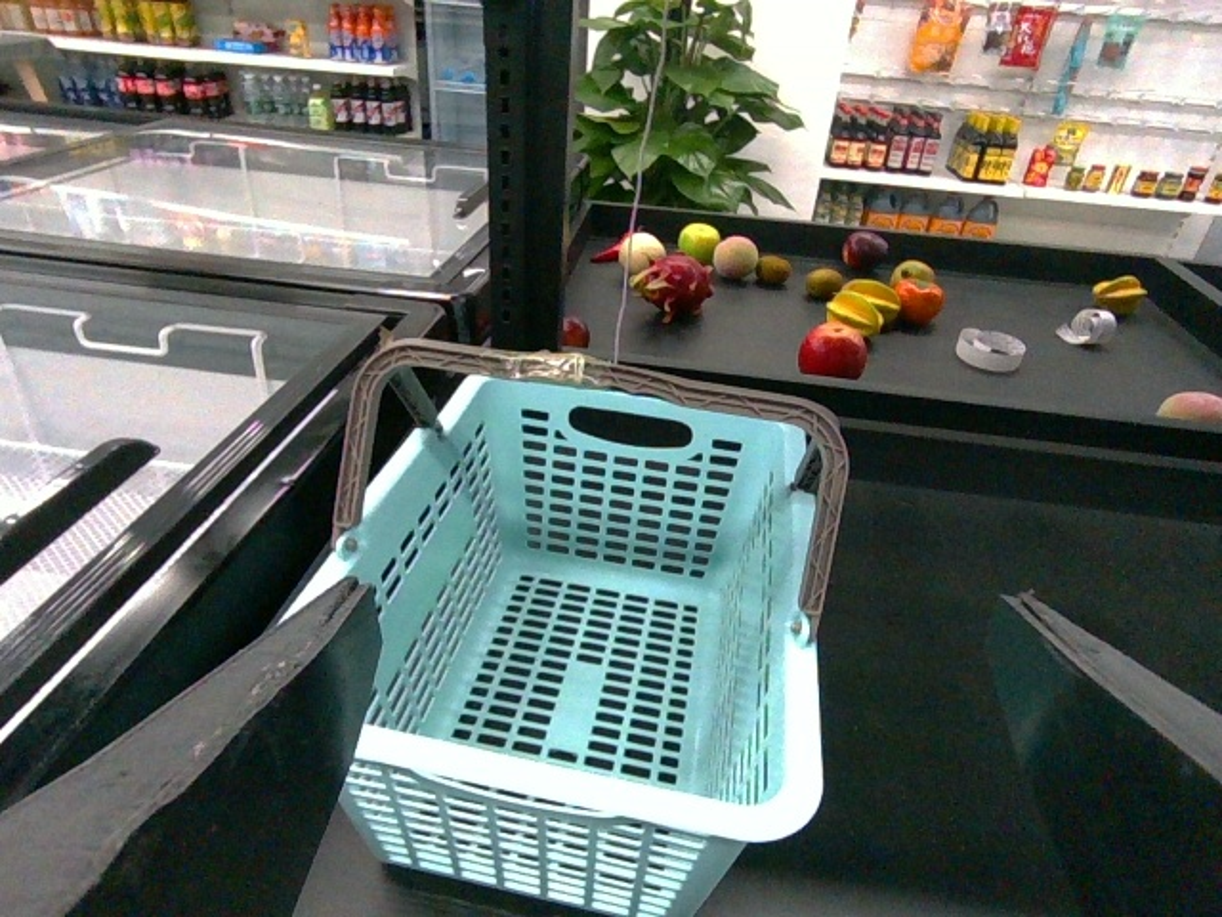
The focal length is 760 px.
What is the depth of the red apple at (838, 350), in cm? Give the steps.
Actual size ≈ 9.4 cm
Edge pixels: (799, 350), (865, 350)
Apparent size = 865 − 799 = 66 px
Distance from the camera = focal length × actual size / apparent size = 760 × 9.4 / 66 = 108.2 cm
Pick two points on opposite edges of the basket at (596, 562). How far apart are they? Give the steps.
Actual size ≈ 28.6 cm
Edge pixels: (309, 580), (815, 678)
Apparent size = √((815 − 309)² + (678 − 580)²) = 515 px
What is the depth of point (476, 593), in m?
0.655
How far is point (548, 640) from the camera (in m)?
0.658
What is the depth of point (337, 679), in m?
0.088
